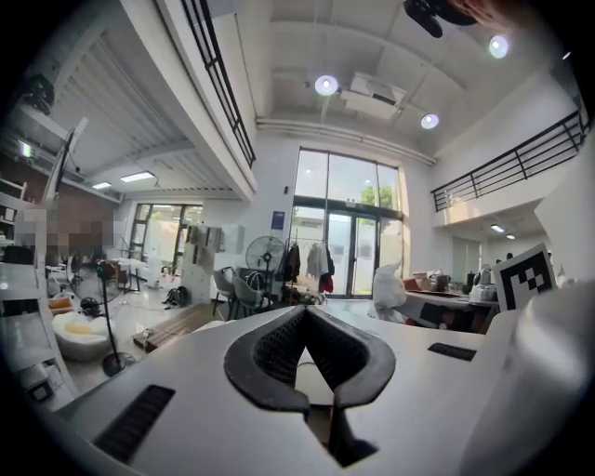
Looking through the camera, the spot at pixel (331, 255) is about 372.9 cm away.
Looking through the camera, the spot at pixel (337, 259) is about 373.2 cm away.
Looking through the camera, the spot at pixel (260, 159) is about 360.0 cm away.
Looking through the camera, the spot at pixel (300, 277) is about 348.2 cm away.
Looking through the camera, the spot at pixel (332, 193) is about 391.2 cm away.
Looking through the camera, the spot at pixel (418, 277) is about 258.4 cm away.
